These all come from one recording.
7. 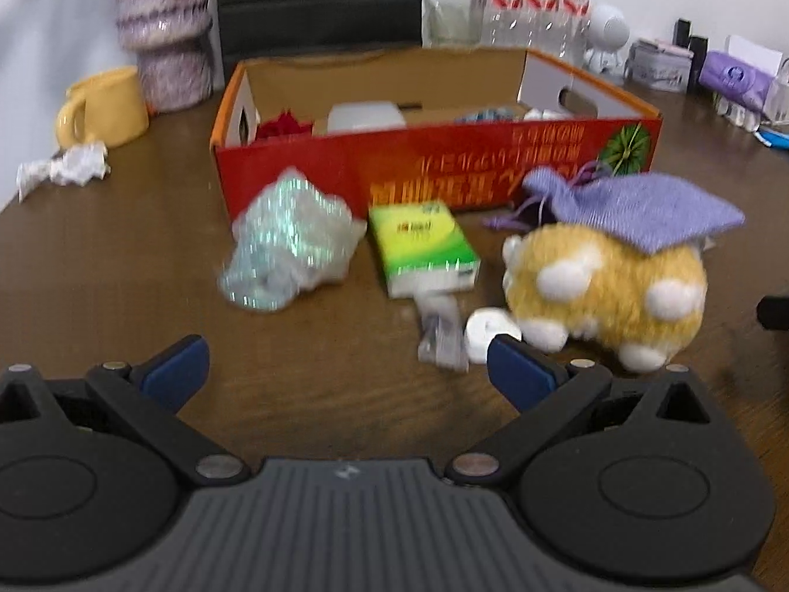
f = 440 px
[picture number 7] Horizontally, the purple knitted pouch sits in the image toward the right.
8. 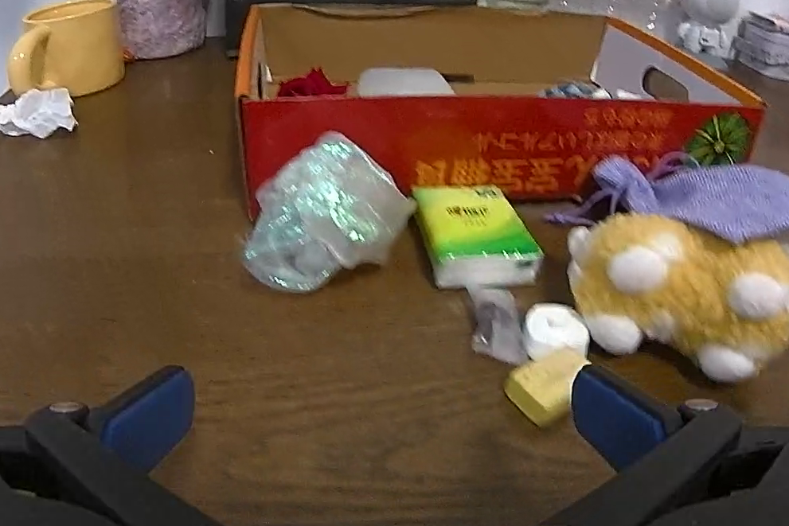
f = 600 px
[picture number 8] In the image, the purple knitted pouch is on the right.
